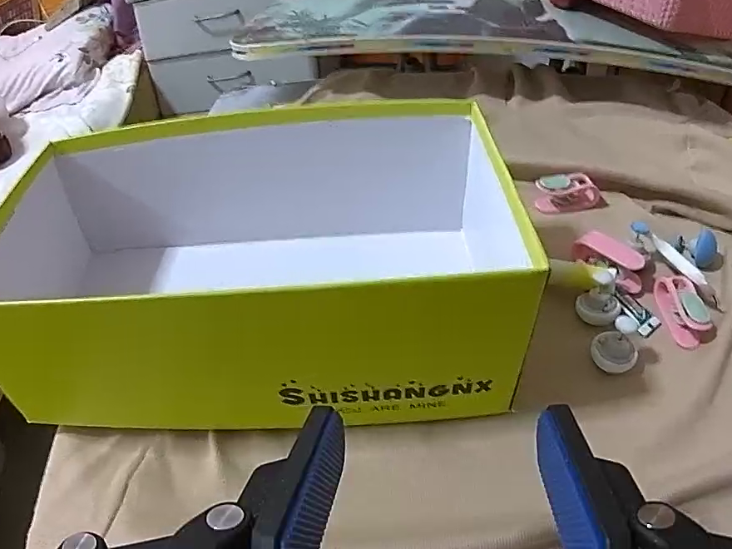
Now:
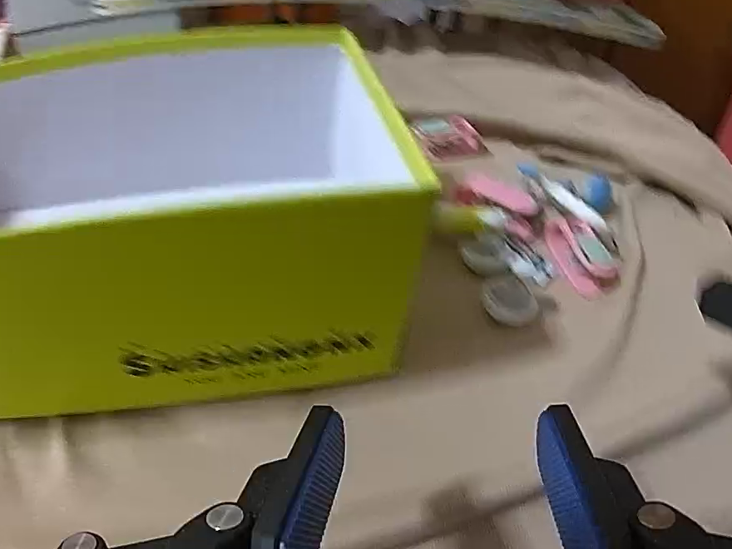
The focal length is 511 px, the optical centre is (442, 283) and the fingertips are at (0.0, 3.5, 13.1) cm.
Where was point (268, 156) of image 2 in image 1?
[401, 212]
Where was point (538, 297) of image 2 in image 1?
[640, 349]
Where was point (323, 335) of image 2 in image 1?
[450, 380]
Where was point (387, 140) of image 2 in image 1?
[508, 217]
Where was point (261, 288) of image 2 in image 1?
[405, 340]
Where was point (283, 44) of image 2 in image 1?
[415, 115]
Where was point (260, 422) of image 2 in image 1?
[392, 447]
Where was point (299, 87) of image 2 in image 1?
[430, 155]
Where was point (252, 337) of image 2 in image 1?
[391, 379]
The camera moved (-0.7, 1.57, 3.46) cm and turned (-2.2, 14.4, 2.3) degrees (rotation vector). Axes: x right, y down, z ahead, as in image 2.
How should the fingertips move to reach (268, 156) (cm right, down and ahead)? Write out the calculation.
Match in image 1: (401, 212)
Lens distortion: too large to triangulate
Estimated depth ≈ 27.3 cm
Right of the camera ≈ -9.9 cm
Down from the camera ≈ -7.2 cm
Offset = (right, down, depth) − fingertips = (-9.9, -7.2, 27.3) − (0.0, 3.5, 13.1) = (-9.9, -10.7, 14.2) cm
Would closing now pinch that exact spot? no
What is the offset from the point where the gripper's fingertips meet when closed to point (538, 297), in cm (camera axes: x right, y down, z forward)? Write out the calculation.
Match in image 1: (640, 349)
Lens distortion: too large to triangulate
Estimated depth ≈ 26.2 cm
Right of the camera = (x − centre x) × depth / focal length = (538 − 442) × 26.2 / 511 = 4.9 cm
Down from the camera = (y − centre y) × depth / focal length = (297 − 283) × 26.2 / 511 = 0.7 cm
Offset = (right, down, depth) − fingertips = (4.9, 0.7, 26.2) − (0.0, 3.5, 13.1) = (4.9, -2.8, 13.1) cm
Would closing now pinch that exact spot? no
